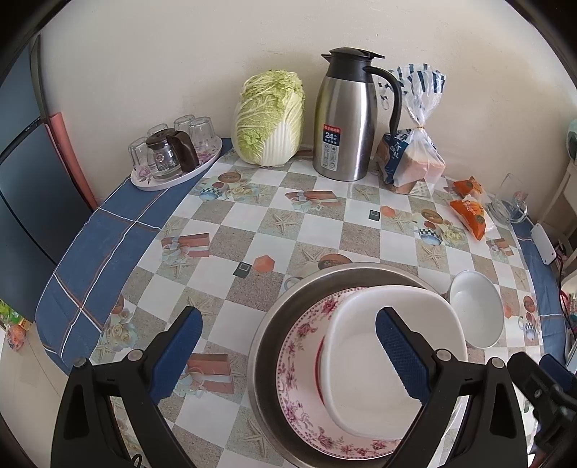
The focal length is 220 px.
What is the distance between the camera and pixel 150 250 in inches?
12.90

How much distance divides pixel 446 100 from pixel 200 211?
594 millimetres

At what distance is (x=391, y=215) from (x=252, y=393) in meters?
0.351

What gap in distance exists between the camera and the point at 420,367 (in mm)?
63

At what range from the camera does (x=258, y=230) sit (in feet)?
1.147

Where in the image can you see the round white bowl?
(476,310)

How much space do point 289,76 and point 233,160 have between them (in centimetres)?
24.0

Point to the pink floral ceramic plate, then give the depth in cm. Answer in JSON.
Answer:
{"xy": [303, 346], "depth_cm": 20.0}

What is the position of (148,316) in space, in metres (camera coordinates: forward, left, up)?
(0.257, 0.196, -0.098)

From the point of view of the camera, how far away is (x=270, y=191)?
0.411 m

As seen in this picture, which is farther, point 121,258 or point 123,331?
point 121,258

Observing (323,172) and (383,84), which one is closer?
(383,84)

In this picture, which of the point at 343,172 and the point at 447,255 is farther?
the point at 343,172

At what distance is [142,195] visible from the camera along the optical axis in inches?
16.91

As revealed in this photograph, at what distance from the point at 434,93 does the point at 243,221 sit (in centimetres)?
41.3

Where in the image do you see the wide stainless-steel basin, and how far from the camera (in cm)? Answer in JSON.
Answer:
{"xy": [289, 310], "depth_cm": 20.9}

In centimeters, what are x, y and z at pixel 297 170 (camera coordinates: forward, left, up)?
(45.6, -2.1, 16.5)

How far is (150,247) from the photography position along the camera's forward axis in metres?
0.332

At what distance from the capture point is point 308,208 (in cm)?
37.6

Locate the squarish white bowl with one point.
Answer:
(364, 356)

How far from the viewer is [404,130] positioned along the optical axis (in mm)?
342
